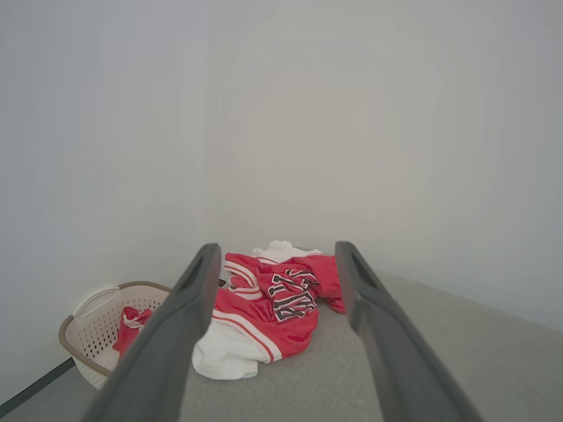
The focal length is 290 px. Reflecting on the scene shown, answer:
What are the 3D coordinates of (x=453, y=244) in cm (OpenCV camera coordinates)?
(36.6, 7.1, 61.5)

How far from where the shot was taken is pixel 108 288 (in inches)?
27.66

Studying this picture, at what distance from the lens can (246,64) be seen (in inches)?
26.49

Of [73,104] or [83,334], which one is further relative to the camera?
[83,334]

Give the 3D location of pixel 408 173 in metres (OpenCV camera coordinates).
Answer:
(0.267, -0.079, 0.606)

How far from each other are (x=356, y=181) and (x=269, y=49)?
0.356 m

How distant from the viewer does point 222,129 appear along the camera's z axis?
0.766m

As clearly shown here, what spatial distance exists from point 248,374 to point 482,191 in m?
0.537

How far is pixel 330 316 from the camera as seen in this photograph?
1.323 ft

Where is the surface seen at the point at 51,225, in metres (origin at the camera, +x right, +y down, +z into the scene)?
(-0.438, 0.027, 0.540)

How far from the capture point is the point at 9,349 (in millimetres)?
526

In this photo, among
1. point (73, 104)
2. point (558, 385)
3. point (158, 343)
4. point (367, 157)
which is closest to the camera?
point (158, 343)

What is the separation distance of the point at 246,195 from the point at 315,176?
218 mm

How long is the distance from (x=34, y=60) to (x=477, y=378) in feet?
2.507

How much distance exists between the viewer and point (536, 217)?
20.92 inches

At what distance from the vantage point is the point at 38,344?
1.897 ft

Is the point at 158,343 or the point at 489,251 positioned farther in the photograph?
the point at 489,251

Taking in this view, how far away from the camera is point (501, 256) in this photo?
58.2 centimetres

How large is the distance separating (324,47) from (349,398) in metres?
0.603

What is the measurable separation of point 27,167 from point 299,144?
527 mm

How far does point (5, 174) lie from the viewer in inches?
17.81

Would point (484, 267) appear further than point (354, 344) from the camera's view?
Yes

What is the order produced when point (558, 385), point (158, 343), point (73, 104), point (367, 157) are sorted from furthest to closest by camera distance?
point (367, 157)
point (73, 104)
point (558, 385)
point (158, 343)
